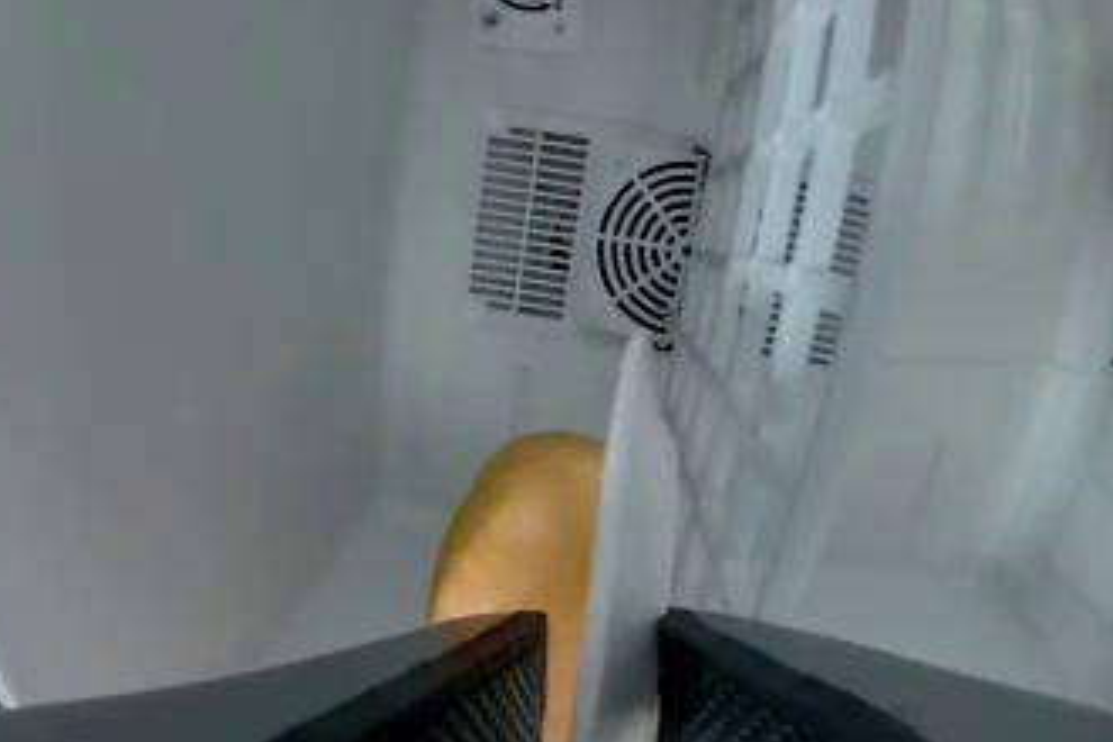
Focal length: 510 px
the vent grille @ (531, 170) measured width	47 millimetres
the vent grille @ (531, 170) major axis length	88 millimetres
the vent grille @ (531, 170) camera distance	223 millimetres
